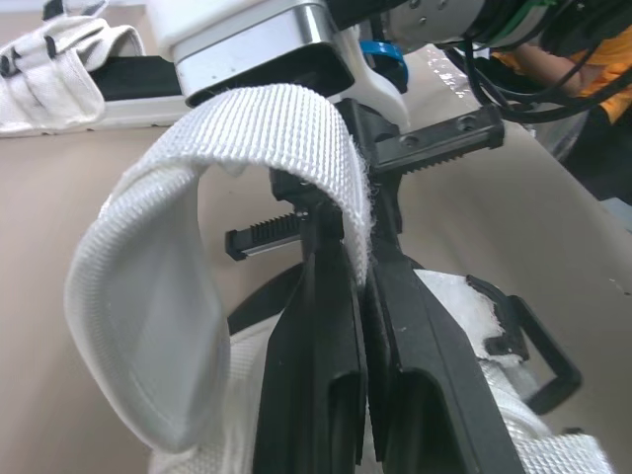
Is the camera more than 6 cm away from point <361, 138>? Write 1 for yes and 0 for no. 1
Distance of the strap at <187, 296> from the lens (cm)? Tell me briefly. Relative to the camera, the strap at <187, 296> sits at a depth of 8.2 cm.
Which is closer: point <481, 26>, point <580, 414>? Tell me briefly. Between point <481, 26> and point <580, 414>, the one closer to the camera is point <580, 414>.
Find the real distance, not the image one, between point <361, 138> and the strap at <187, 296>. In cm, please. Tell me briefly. The Euclidean distance from point <361, 138> to the strap at <187, 296> measures 7.9 cm.
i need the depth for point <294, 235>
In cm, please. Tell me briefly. In this image, the depth of point <294, 235> is roughly 16.8 cm.
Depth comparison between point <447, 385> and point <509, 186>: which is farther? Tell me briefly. Of point <447, 385> and point <509, 186>, the one farther from the camera is point <509, 186>.
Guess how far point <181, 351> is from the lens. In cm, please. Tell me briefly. From where the picture was taken, point <181, 351> is about 7.8 cm away.
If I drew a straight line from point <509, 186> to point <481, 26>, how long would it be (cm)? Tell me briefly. distance from point <509, 186> to point <481, 26> is roughly 9.3 cm
